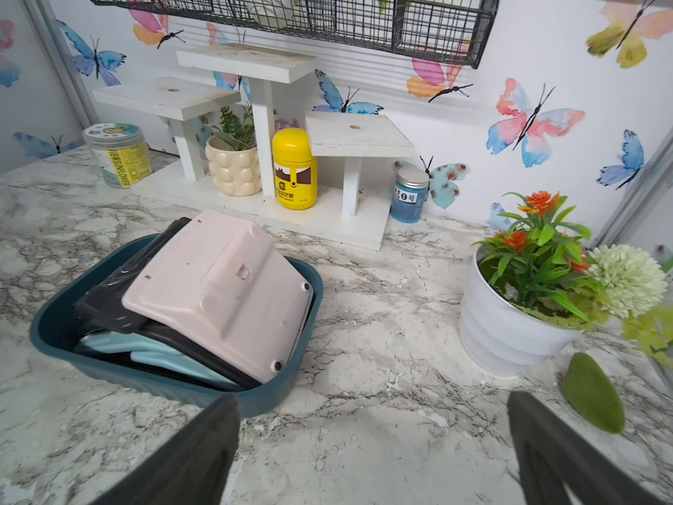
Figure out whether the green stone lies left or right of the hand.
Options: left | right
right
On which side, left or right, of the fingers is the blue storage box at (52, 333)?
Options: left | right
left
What's the depth of the green stone in this frame?
Options: 31.4cm | 17.5cm | 9.7cm | 56.5cm
31.4cm
Given the gripper's current pointing direction, how far ahead of the fingertips is the blue storage box?
Options: 62.4cm | 29.0cm | 13.4cm
13.4cm
